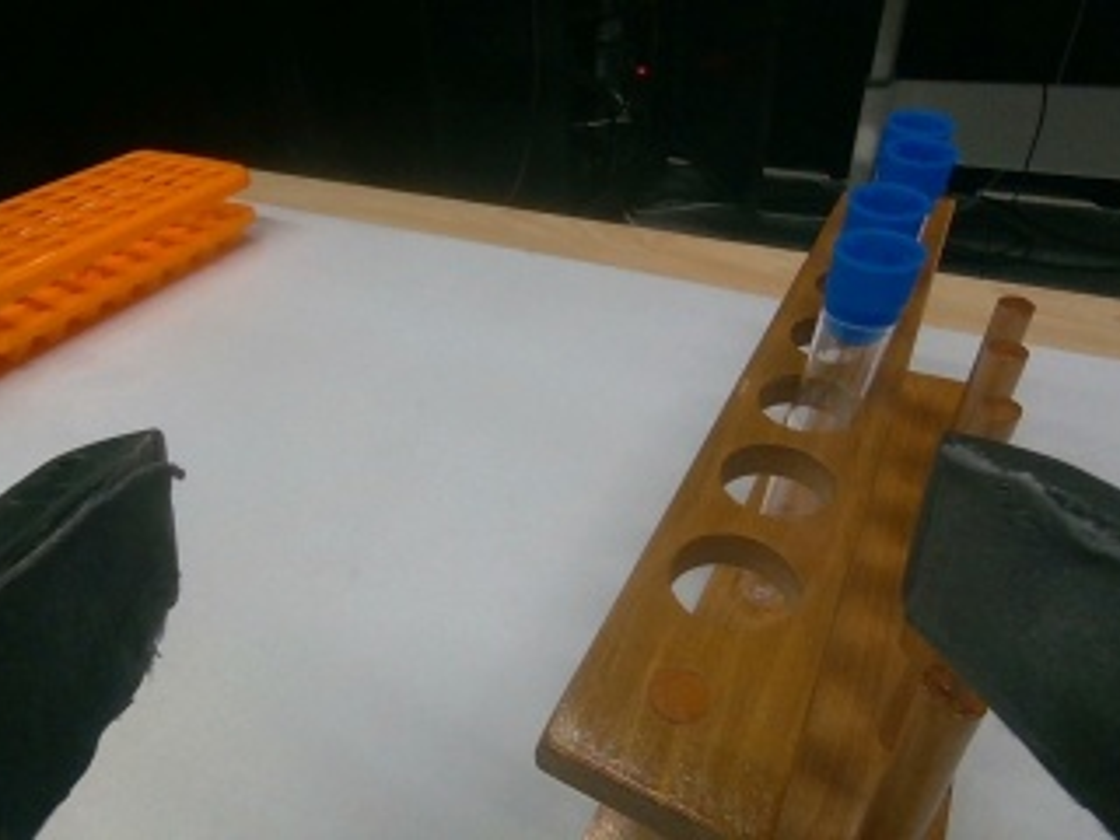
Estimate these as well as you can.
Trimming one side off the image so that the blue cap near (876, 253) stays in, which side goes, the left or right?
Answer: left
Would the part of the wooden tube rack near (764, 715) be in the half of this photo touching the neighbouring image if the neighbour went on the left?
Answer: no
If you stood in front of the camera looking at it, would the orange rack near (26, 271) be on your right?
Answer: yes
